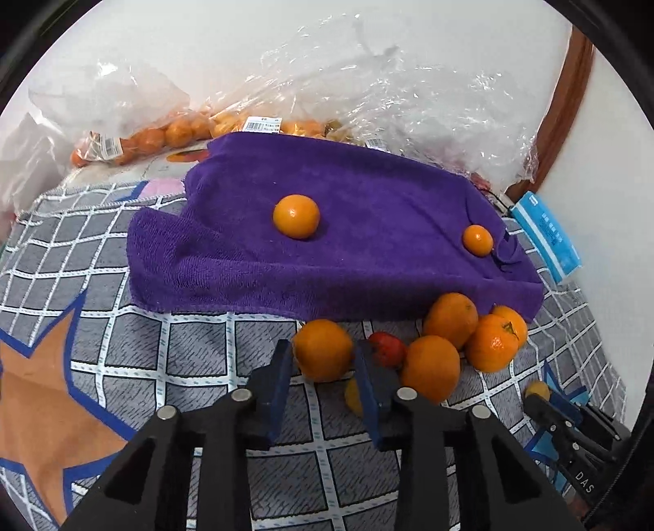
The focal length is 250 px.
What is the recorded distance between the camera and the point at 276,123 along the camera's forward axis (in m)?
0.275

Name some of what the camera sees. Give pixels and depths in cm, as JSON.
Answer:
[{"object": "orange", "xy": [323, 349], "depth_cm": 11.9}]

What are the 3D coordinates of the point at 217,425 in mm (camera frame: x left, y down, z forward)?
(31, 41, 60)

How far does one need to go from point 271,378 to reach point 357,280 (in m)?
0.073

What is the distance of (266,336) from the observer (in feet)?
0.459

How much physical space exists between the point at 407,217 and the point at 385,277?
13.8 centimetres

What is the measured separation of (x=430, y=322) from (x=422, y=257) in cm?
8.4

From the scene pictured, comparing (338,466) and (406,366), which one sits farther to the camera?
(406,366)

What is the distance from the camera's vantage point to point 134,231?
10.6 cm

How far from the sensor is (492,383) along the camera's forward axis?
0.494 ft

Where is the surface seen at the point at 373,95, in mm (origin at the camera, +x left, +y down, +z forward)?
(-72, -266, 275)

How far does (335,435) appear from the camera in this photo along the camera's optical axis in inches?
4.49

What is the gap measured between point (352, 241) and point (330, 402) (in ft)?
0.421

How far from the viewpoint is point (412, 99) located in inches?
10.11

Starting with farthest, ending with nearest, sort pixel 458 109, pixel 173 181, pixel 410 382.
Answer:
pixel 458 109 → pixel 173 181 → pixel 410 382

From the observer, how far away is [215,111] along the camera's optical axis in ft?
0.894

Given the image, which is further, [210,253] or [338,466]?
[210,253]

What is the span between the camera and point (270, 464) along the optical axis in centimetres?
9.6
